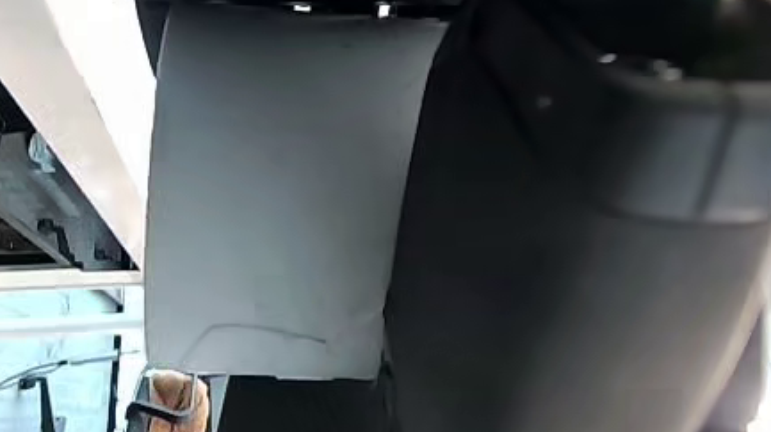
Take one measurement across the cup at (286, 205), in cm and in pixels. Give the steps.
Physical size: about 5.2 cm
Opposite edges: (273, 375), (302, 19)
Size in pixels = sqrt((302 - 273)^2 + (375 - 19)^2) = 357 px
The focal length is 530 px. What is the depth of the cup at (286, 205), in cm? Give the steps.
Depth = focal length * physical size / size in pixels = 530 * 5.2 / 357 = 7.7 cm
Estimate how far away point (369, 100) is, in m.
0.075
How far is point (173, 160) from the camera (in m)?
0.074
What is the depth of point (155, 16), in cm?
8.6
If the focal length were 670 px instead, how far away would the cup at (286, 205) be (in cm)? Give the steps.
Depth = focal length * physical size / size in pixels = 670 * 5.2 / 357 = 9.8 cm
